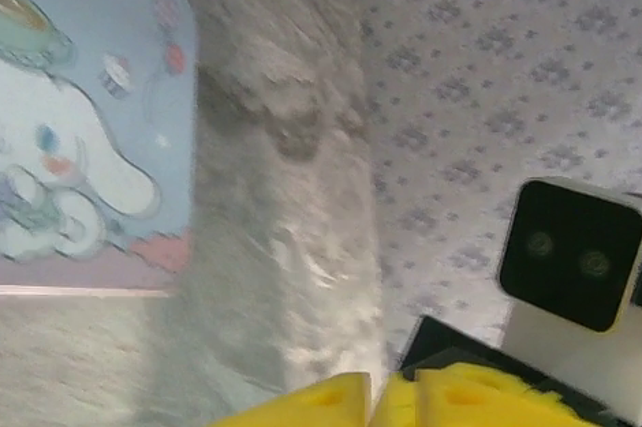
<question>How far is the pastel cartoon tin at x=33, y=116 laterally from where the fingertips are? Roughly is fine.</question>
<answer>4 inches left</answer>
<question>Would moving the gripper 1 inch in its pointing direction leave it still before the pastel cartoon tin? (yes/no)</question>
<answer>Yes</answer>
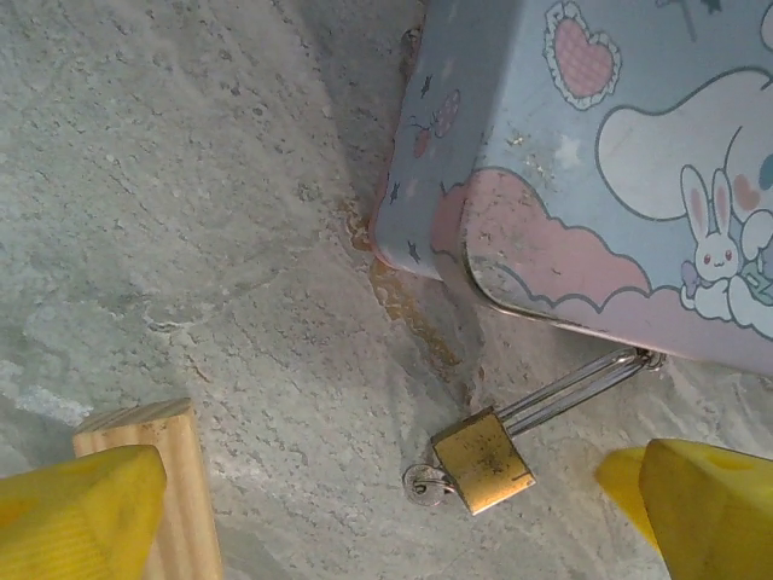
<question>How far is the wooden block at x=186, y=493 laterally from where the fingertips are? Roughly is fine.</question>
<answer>2 inches left</answer>
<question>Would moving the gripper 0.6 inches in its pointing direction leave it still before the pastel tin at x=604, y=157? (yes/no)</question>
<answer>Yes</answer>
